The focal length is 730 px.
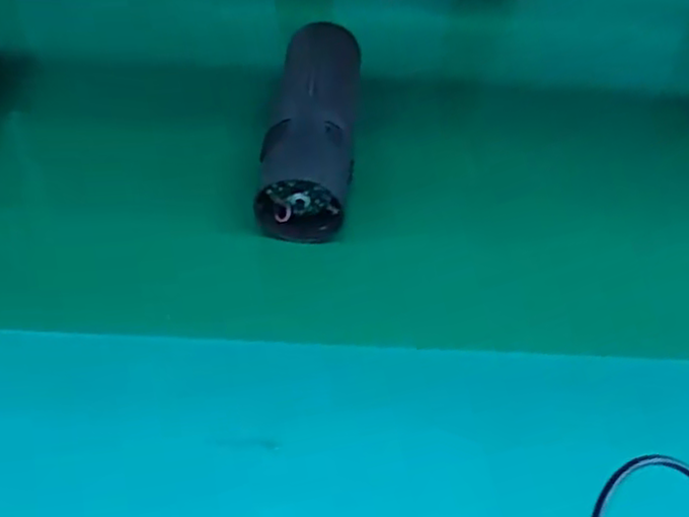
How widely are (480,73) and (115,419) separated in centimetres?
50.5

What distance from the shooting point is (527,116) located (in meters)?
0.739

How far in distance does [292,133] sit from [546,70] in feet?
1.233

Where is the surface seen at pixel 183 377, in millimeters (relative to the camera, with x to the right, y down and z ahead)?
(-86, 64, 391)

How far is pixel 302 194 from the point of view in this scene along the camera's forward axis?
43.8cm

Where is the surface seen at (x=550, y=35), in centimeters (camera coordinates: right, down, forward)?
(20.1, -21.7, 71.1)

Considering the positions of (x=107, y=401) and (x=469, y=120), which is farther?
(x=469, y=120)

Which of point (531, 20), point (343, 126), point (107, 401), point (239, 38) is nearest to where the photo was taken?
point (107, 401)

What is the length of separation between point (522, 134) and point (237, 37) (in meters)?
0.303

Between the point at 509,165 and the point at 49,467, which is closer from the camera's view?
the point at 49,467

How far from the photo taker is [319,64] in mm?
490

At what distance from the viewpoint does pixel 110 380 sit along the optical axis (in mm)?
387

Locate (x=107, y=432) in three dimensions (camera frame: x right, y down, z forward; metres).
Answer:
(-0.119, 0.087, 0.366)

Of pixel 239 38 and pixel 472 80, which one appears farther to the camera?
pixel 472 80

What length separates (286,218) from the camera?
0.450 meters

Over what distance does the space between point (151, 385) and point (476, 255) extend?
444 mm

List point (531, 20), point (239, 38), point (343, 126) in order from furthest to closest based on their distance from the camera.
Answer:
point (531, 20)
point (239, 38)
point (343, 126)

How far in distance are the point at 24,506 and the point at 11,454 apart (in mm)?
28

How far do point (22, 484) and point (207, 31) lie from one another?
0.398 meters

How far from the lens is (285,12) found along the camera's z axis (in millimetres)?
671

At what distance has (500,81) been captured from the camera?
72.4 cm

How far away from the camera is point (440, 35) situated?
707mm

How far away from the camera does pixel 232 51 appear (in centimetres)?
62.9
